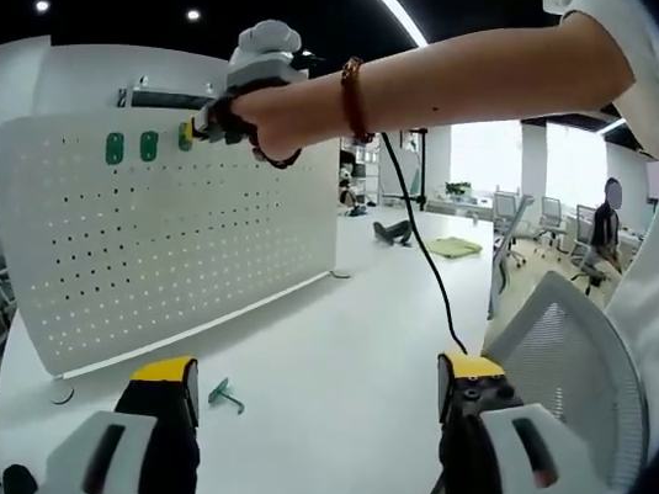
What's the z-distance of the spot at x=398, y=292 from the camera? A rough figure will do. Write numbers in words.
sixty-one centimetres
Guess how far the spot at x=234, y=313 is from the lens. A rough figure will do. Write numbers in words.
forty-seven centimetres
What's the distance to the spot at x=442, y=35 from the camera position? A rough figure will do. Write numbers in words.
two hundred thirty-three centimetres
